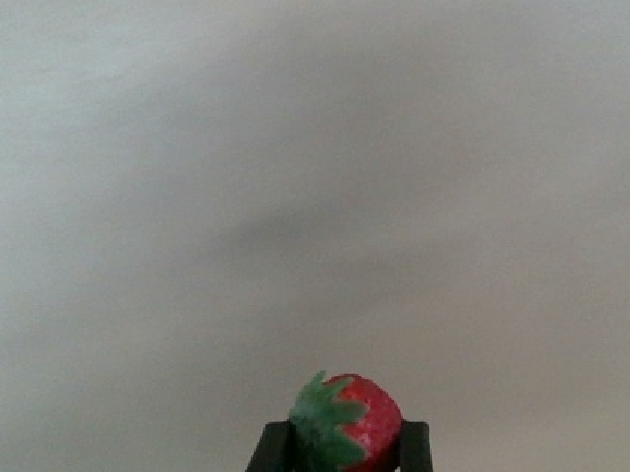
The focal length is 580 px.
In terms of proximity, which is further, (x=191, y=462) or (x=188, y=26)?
(x=191, y=462)

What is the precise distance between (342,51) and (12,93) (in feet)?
0.606

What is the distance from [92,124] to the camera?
33.2 centimetres

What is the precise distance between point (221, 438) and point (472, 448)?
174 millimetres

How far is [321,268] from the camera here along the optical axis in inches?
13.23

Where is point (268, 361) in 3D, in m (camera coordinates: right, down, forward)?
(-0.029, 0.080, 0.375)

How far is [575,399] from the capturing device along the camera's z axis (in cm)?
33.3

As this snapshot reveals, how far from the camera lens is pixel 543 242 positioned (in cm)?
29.5

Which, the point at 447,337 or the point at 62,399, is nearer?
the point at 447,337

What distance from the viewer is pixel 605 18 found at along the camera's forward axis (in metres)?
0.243

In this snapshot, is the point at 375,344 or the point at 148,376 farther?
the point at 148,376

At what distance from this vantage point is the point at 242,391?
1.287 feet

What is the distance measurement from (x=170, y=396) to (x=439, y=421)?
183 mm

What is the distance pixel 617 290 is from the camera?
29.7 centimetres

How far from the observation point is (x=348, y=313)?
13.58 inches

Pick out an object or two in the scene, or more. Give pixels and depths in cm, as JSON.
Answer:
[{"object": "strawberry", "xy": [346, 438], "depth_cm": 14.9}]

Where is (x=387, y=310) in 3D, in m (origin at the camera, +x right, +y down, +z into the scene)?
(0.042, 0.044, 0.337)

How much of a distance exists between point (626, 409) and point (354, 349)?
168mm
